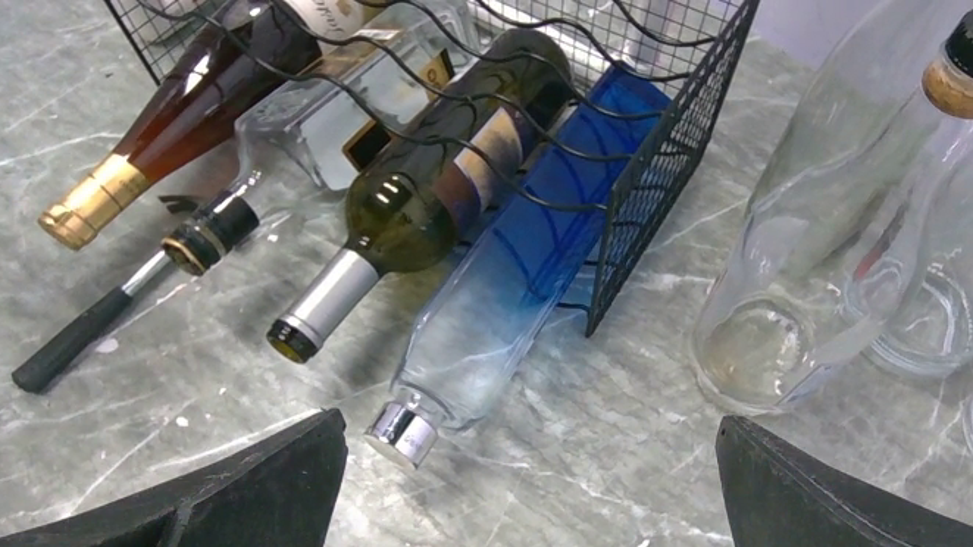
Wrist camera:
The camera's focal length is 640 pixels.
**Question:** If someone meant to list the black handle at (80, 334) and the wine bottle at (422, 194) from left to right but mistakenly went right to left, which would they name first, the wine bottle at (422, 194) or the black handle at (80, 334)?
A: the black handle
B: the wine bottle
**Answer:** B

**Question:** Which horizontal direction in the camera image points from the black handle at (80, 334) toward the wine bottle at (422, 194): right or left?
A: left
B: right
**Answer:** B

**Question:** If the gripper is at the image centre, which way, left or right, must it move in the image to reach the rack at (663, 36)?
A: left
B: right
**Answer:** B

